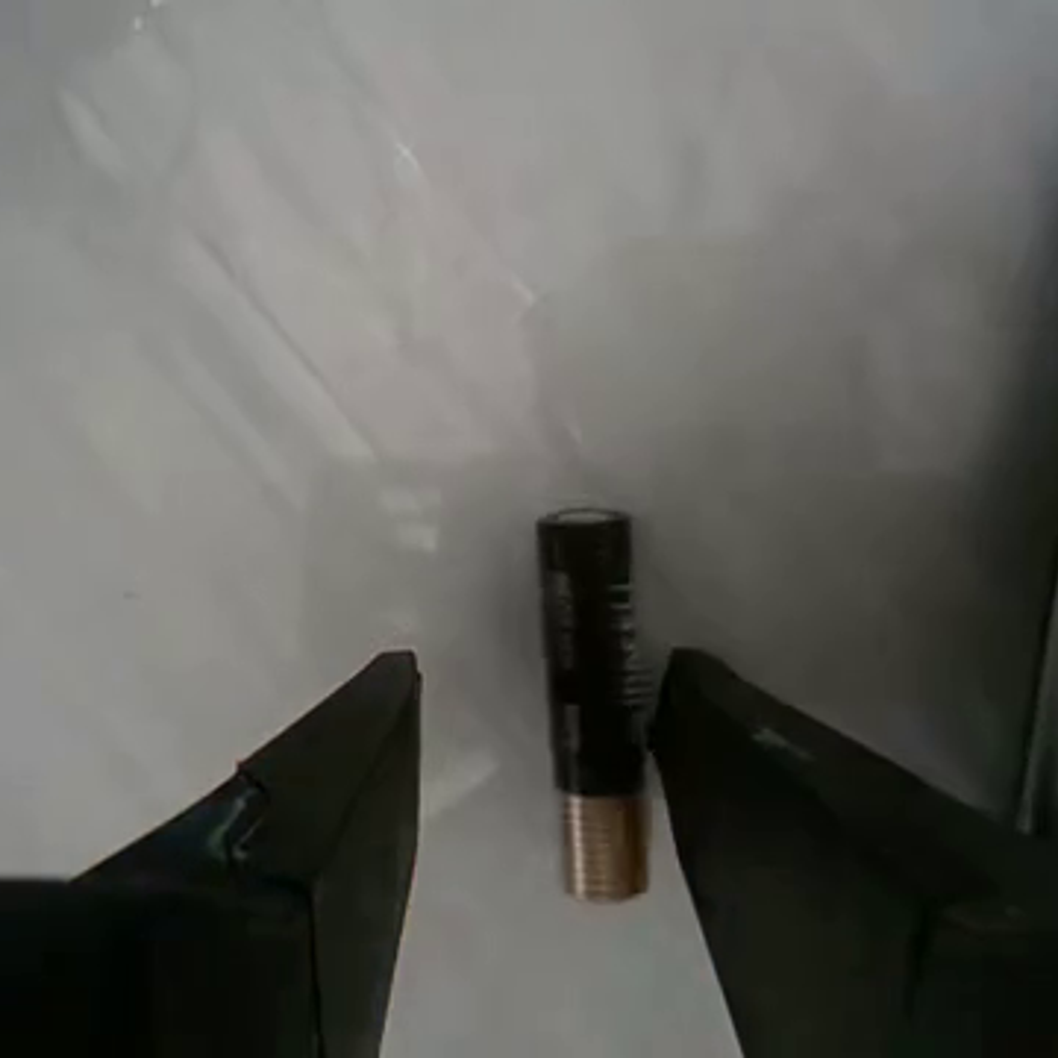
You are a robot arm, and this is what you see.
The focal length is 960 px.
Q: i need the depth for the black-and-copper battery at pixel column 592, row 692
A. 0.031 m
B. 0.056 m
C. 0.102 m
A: C
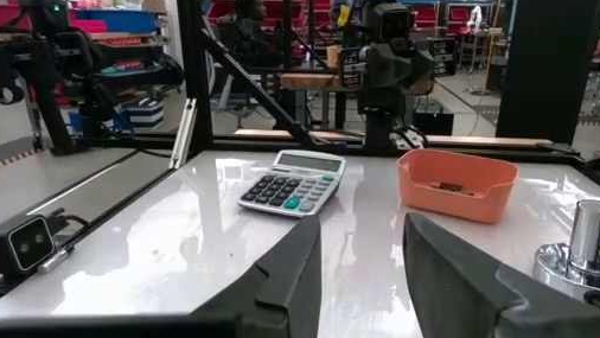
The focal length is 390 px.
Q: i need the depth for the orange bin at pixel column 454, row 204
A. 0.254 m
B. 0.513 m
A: B
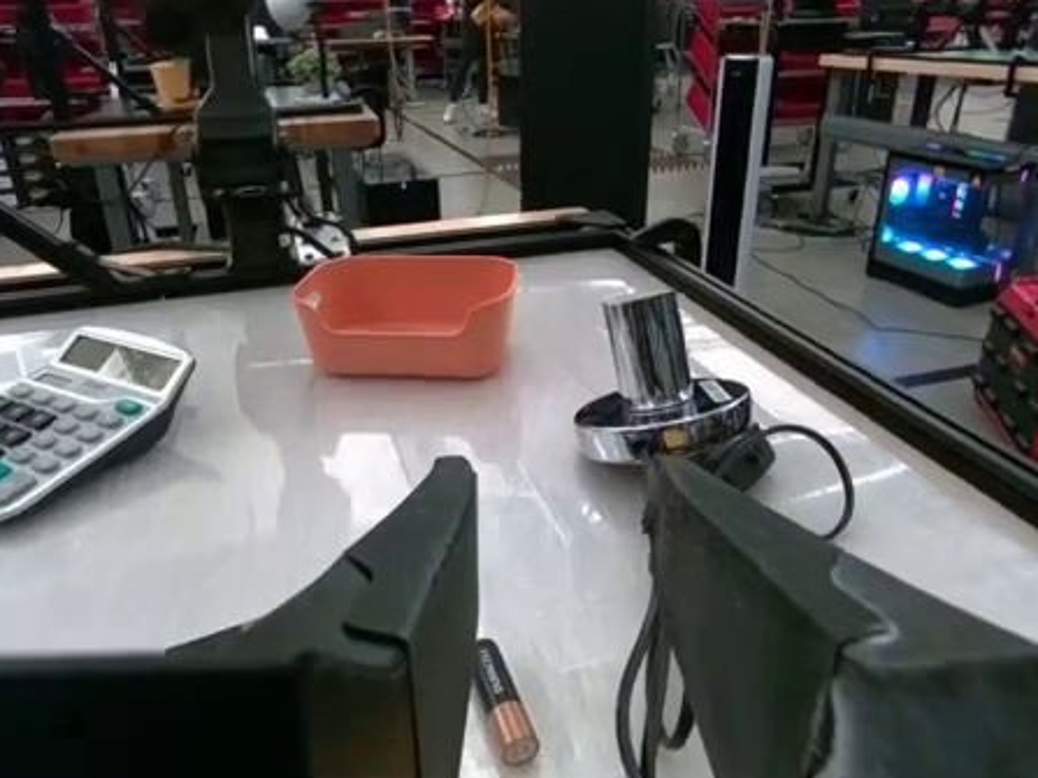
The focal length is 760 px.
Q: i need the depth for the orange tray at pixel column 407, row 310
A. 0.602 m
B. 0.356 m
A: A
